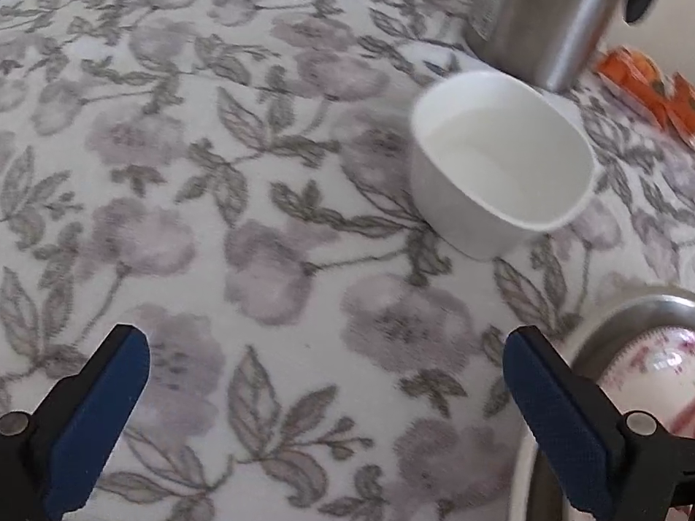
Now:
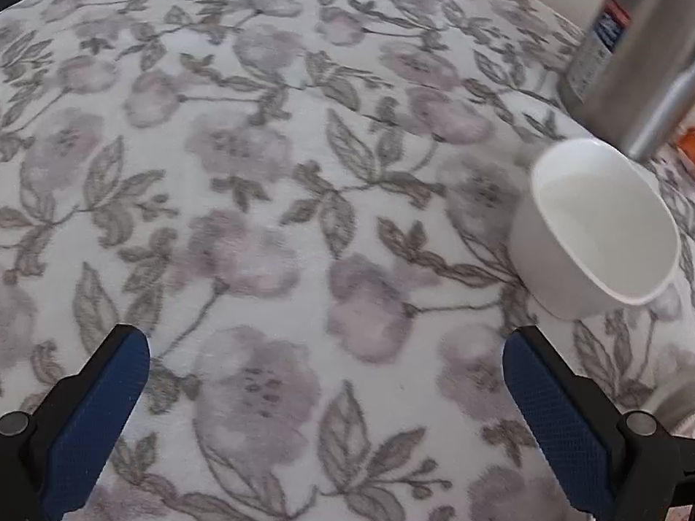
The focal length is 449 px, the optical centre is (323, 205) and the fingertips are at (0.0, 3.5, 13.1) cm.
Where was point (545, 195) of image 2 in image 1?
[434, 135]
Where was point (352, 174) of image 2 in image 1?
[243, 145]
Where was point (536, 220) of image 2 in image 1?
[424, 161]
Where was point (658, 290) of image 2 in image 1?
[573, 214]
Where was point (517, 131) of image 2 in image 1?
[414, 79]
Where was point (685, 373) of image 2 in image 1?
[622, 296]
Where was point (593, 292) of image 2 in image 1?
[497, 224]
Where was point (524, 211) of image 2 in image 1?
[415, 154]
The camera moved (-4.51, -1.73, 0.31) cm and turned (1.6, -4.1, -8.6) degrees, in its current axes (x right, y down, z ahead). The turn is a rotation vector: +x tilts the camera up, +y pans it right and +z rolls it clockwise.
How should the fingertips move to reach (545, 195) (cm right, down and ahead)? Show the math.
Match in image 1: (434, 135)
Lens distortion: too large to triangulate
Estimated depth ≈ 29.2 cm
Right of the camera ≈ 15.8 cm
Down from the camera ≈ -0.7 cm
Offset = (right, down, depth) − fingertips = (15.8, -0.7, 29.2) − (0.0, 3.5, 13.1) = (15.8, -4.2, 16.1) cm
Between the fingers? no
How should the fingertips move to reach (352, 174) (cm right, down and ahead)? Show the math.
Match in image 1: (243, 145)
Lens distortion: small
Corrected for the turn = (243, 145) rotated by (-1.6, 4.1, 8.6) degrees = (285, 149)
Disparity in x = 285 − 352 = -67 px
Pixels from centre = 285 − 323 = -38 px
Depth = (focal length × move right − pixels from centre × move ahead) / disparity = (449 × (-4.51) − (-38) × 0.31) / (-67) = (-2024.99 − (-11.78)) / (-67) = -2013.21 / (-67) = 30.0 cm
Right of the camera = (x − centre x) × depth / focal length = (352 − 323) × 30.0 / 449 = 1.9 cm
Down from the camera = (y − centre y) × depth / focal length = (174 − 205) × 30.0 / 449 = -2.1 cm
Offset = (right, down, depth) − fingertips = (1.9, -2.1, 30.0) − (0.0, 3.5, 13.1) = (1.9, -5.6, 16.9) cm
Between the fingers? no
